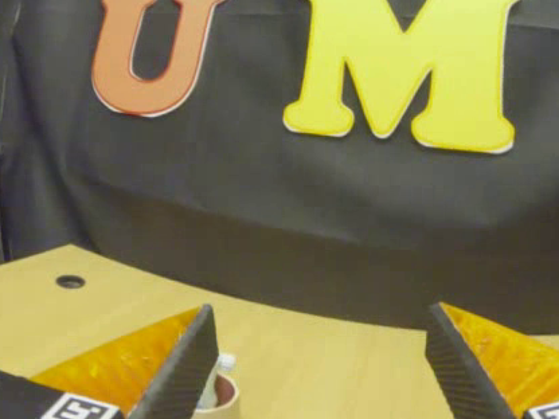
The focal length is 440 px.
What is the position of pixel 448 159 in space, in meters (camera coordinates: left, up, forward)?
(-0.243, 0.076, 0.585)

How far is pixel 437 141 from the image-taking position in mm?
587

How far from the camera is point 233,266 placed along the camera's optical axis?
772mm

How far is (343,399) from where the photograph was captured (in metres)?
0.519

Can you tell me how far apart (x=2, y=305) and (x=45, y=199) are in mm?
411

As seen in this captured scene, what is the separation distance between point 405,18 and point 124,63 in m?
0.571

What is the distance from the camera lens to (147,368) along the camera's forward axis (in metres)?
0.116

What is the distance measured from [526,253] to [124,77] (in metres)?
0.823

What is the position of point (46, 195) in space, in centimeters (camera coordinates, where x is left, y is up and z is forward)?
(57.6, 0.9, 96.0)

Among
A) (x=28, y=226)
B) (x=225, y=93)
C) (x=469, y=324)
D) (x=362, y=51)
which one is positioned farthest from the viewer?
(x=28, y=226)

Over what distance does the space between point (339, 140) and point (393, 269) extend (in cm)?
24.6

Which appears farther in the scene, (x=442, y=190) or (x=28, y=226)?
(x=28, y=226)

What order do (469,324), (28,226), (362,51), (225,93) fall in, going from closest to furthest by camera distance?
(469,324) → (362,51) → (225,93) → (28,226)

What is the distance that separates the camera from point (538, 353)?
0.105 metres

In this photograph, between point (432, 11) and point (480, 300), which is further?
point (480, 300)

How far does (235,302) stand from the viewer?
78.2cm

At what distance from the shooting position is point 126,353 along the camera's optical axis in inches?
4.83

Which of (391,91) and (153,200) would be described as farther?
(153,200)

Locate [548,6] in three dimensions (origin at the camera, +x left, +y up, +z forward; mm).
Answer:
(-390, 317, 466)

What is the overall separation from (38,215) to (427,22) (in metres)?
0.992

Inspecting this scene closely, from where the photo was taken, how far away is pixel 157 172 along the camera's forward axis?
2.607 ft

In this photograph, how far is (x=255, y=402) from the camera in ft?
1.670

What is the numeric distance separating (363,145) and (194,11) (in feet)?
1.460
